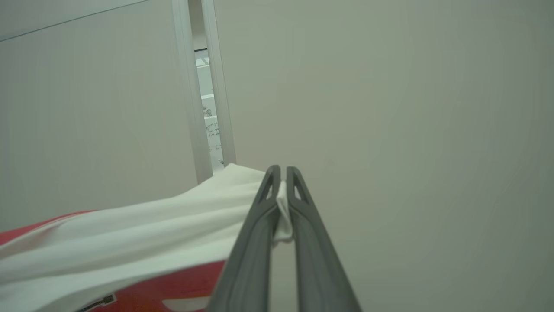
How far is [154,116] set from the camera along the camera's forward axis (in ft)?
1.838

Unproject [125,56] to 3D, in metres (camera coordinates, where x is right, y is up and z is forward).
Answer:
(-0.414, 0.272, 0.566)

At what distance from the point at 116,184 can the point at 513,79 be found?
106.9cm

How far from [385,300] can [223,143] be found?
0.562 metres

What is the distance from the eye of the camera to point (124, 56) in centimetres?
56.6

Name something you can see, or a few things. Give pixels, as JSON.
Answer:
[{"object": "garment", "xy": [151, 230]}]

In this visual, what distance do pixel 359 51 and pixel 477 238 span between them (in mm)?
551

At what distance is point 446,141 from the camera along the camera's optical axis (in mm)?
514

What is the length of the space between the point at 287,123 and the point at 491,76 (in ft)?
1.710

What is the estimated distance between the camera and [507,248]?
51.1 cm

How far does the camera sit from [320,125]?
53.3 centimetres

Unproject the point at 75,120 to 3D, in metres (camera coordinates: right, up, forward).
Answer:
(-0.567, 0.103, 0.578)

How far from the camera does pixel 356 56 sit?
53.0 cm

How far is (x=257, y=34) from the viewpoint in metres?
0.541

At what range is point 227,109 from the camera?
21.46 inches
